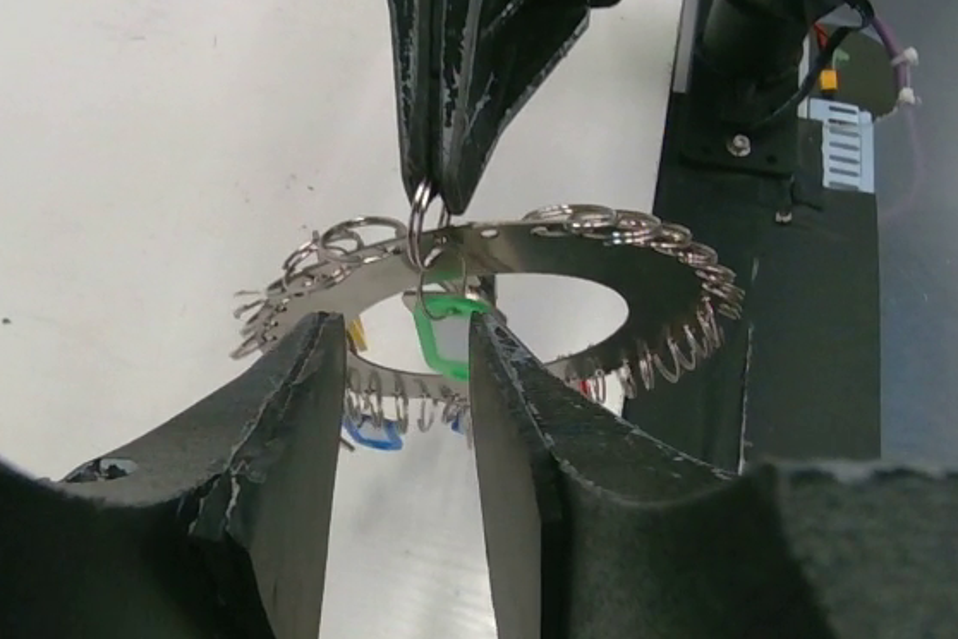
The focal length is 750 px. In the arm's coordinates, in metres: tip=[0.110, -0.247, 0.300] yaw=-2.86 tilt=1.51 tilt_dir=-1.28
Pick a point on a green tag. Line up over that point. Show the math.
Green tag: at (454, 306)
Spot straight below the gripper: (456, 598)
Gap right in the image ≈ 0.010 m
Gap up in the image ≈ 0.013 m
Image right, in the arm's axes = (cos(yaw), sin(yaw)) = (cos(-2.86), sin(-2.86)) = (-0.961, -0.278)
Image up, in the arm's axes = (-sin(yaw), cos(yaw)) = (0.278, -0.961)
Move = gap right * image right + gap up * image up = 0.010 * (-0.961, -0.278) + 0.013 * (0.278, -0.961) = (-0.006, -0.015) m
Target = tip + move = (0.110, -0.247) + (-0.006, -0.015) = (0.104, -0.262) m
Length of the move = sqrt((-0.006)^2 + (-0.015)^2) = 0.016 m
Already lined up (within 0.02 m)? 0.016 < 0.02, so yes
